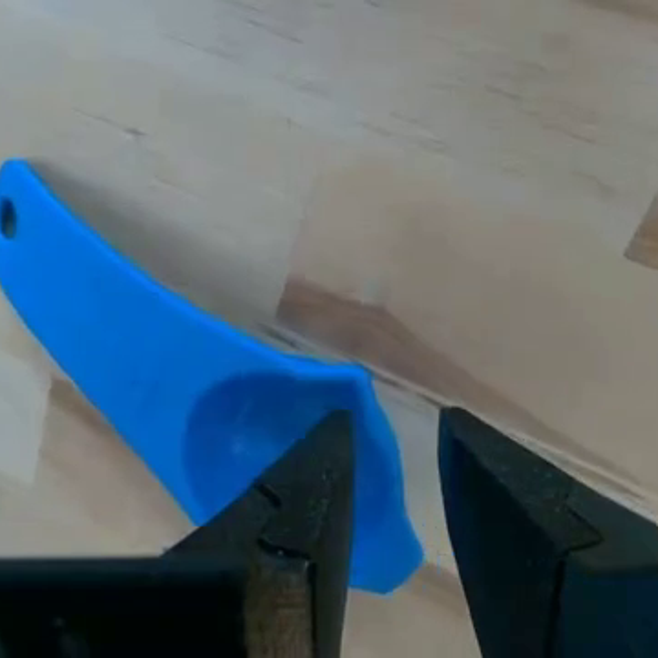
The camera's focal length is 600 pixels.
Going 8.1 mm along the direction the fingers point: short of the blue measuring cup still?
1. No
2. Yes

2

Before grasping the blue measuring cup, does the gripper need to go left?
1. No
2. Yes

2

